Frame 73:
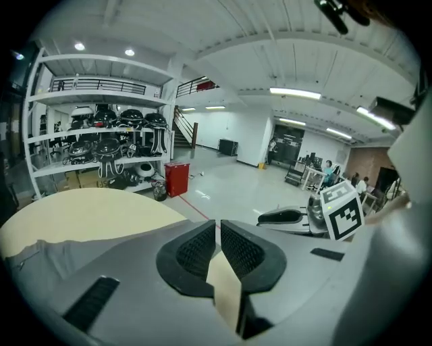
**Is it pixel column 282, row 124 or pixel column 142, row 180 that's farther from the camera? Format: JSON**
{"estimate": "pixel column 282, row 124"}

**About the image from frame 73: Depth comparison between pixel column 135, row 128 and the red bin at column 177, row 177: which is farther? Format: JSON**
{"estimate": "red bin at column 177, row 177"}

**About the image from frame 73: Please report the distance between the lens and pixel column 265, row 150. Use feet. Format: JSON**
{"estimate_ft": 15.9}

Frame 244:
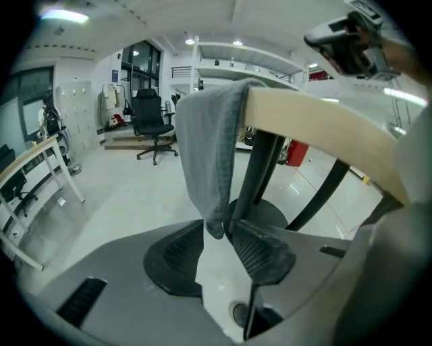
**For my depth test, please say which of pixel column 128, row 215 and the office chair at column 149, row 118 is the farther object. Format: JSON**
{"estimate": "office chair at column 149, row 118"}

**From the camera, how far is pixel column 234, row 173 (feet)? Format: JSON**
{"estimate_ft": 4.5}

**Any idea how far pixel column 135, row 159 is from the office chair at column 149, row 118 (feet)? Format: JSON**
{"estimate_ft": 2.4}

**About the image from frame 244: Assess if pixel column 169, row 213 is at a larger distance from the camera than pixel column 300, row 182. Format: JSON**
{"estimate": false}

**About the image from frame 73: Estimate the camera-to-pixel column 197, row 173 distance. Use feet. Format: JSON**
{"estimate_ft": 8.7}

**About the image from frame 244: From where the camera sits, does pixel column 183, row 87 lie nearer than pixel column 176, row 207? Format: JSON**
{"estimate": false}

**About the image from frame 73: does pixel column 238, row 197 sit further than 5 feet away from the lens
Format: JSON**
{"estimate": true}

